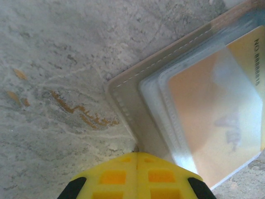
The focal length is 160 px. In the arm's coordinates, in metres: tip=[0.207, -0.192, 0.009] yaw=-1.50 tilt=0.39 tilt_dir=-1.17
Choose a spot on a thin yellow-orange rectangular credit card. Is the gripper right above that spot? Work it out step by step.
Thin yellow-orange rectangular credit card: at (207, 112)
Spot straight below the gripper: (136, 160)
Gap right in the image: about 0.039 m
Gap up in the image: about 0.027 m
Image right, in the arm's axes = (cos(yaw), sin(yaw)) = (cos(-1.50), sin(-1.50)) = (0.071, -0.997)
Image up, in the arm's axes = (-sin(yaw), cos(yaw)) = (0.997, 0.071)
Move = gap right * image right + gap up * image up = 0.039 * (0.071, -0.997) + 0.027 * (0.997, 0.071) = (0.030, -0.037) m
Target = tip + move = (0.207, -0.192) + (0.030, -0.037) = (0.237, -0.229) m
Length of the move = sqrt(0.030^2 + (-0.037)^2) = 0.048 m
Lined up (within 0.02 m)? 0.048 >= 0.02, so no
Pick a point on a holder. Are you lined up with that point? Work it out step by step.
Holder: at (128, 103)
Spot straight below the gripper: (136, 160)
Gap right in the image: about -0.005 m
Gap up in the image: about 0.035 m
Image right, in the arm's axes = (cos(yaw), sin(yaw)) = (cos(-1.50), sin(-1.50)) = (0.071, -0.997)
Image up, in the arm's axes = (-sin(yaw), cos(yaw)) = (0.997, 0.071)
Move = gap right * image right + gap up * image up = -0.005 * (0.071, -0.997) + 0.035 * (0.997, 0.071) = (0.035, 0.007) m
Target = tip + move = (0.207, -0.192) + (0.035, 0.007) = (0.242, -0.185) m
Length of the move = sqrt(0.035^2 + 0.007^2) = 0.036 m
Lined up (within 0.02 m)? 0.036 >= 0.02, so no
